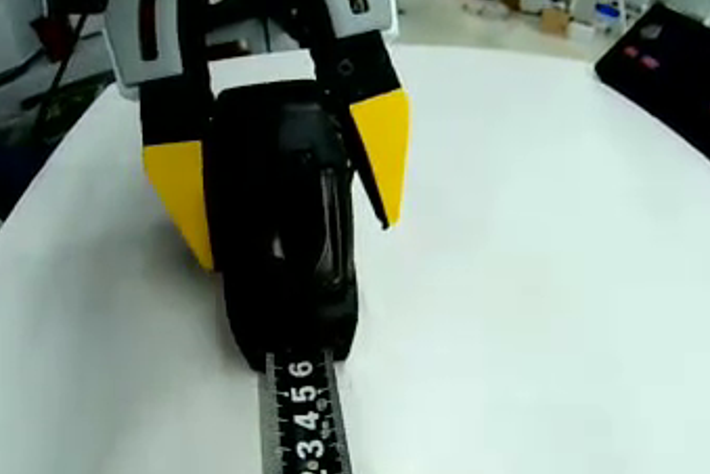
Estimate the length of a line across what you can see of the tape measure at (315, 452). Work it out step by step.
True size ≈ 2.4 cm
Opposite edges: (267, 461), (346, 447)
Apparent size = sqrt((346 - 267)^2 + (461 - 447)^2) = 80 px
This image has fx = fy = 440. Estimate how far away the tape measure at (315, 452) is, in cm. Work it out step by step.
Depth = focal length * true size / apparent size = 440 * 2.4 / 80 = 13.2 cm
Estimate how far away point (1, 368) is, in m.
0.17
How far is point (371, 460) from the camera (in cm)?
13.6
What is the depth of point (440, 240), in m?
0.21
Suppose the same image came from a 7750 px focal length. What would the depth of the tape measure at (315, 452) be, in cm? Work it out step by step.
Depth = focal length * true size / apparent size = 7750 * 2.4 / 80 = 232.5 cm
